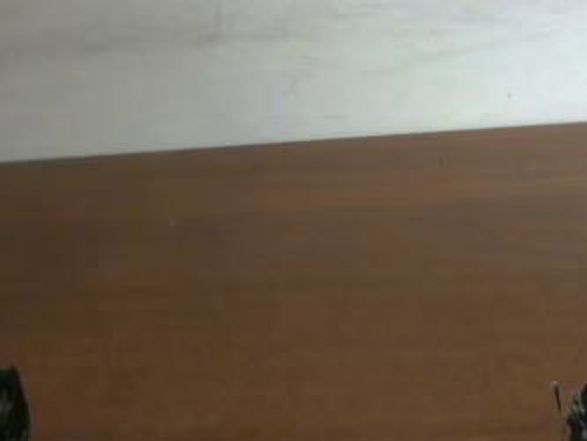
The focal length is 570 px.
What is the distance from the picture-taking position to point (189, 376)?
34.8cm

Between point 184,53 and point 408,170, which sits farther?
point 184,53

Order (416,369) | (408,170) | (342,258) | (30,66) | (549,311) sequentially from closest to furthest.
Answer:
(416,369) < (549,311) < (342,258) < (408,170) < (30,66)

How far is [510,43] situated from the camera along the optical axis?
560mm

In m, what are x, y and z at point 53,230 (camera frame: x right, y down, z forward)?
(-0.217, 0.009, 0.525)

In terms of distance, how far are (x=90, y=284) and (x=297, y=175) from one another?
21.8 cm

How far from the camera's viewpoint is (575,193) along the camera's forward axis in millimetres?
472

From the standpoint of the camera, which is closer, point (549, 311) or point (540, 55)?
point (549, 311)

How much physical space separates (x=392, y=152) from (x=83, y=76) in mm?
343

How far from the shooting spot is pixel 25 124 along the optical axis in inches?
26.11

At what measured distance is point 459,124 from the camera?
0.611m

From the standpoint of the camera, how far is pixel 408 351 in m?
0.342

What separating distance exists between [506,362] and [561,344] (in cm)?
3.6

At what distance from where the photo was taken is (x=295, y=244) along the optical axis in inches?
18.04

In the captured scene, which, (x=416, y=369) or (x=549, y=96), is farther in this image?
(x=549, y=96)

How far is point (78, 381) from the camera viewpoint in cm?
35.6

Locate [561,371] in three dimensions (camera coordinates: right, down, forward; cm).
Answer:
(14.9, 8.4, 31.4)

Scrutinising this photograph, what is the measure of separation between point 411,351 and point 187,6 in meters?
0.415

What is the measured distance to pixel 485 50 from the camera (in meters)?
0.566

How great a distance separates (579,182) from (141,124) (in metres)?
0.455

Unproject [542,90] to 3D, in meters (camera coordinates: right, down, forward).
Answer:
(0.259, -0.135, 0.581)

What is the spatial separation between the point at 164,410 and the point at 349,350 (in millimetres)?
113

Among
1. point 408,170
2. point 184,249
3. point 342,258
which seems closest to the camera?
point 342,258
